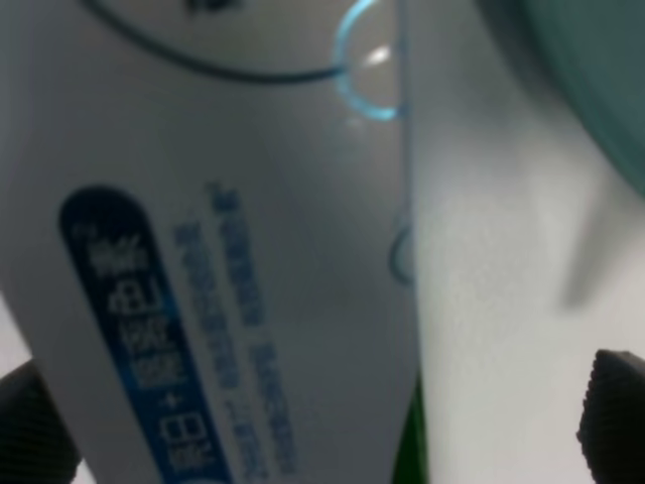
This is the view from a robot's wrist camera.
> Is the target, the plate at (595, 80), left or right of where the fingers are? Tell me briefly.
Right!
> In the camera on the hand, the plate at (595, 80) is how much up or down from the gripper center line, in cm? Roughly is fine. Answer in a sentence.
Jog 6 cm up.
